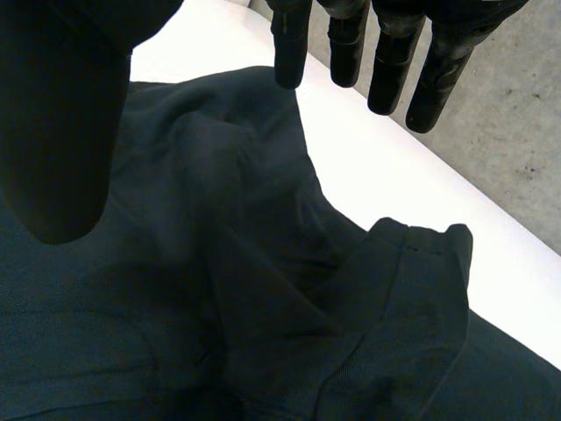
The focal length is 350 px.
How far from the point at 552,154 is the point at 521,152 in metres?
0.042

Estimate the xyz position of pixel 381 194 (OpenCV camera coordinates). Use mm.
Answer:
(131, -17, 435)

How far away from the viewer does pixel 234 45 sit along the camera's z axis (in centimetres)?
61.5

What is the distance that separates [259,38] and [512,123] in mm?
506

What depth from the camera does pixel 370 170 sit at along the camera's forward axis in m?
0.472

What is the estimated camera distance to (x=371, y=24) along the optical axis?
710 mm

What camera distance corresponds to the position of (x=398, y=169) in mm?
522

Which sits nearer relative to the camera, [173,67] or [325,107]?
[173,67]

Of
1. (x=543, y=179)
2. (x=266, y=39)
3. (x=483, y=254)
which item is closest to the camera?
(x=483, y=254)

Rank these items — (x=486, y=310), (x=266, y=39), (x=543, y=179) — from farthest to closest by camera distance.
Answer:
(x=266, y=39) > (x=543, y=179) > (x=486, y=310)

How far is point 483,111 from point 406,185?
0.823 feet

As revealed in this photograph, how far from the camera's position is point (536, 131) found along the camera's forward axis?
0.554m

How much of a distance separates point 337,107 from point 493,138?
0.276m

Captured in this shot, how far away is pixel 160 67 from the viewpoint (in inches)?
16.78

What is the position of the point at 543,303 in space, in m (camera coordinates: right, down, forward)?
(0.316, 0.113, 0.407)

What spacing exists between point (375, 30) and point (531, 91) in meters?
0.315

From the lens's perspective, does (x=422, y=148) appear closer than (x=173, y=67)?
No

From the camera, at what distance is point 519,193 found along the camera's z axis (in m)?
0.583

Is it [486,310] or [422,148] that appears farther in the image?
[422,148]

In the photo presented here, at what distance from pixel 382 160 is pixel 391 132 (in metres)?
0.157

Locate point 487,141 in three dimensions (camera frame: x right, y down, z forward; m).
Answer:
(0.370, -0.116, 0.603)

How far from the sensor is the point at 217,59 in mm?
526

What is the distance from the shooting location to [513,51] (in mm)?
556
